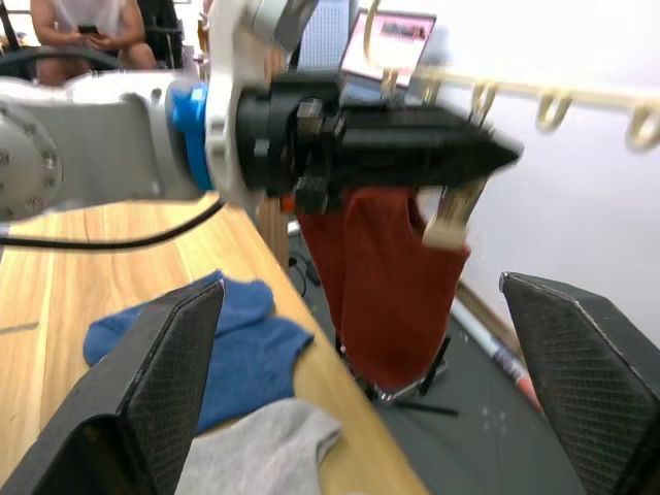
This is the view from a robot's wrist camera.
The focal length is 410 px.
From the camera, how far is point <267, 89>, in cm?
17.2
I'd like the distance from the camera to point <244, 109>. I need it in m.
0.166
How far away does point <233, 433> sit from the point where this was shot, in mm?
308
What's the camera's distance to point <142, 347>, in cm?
6.8
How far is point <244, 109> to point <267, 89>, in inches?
0.6
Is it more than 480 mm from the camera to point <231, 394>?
No.
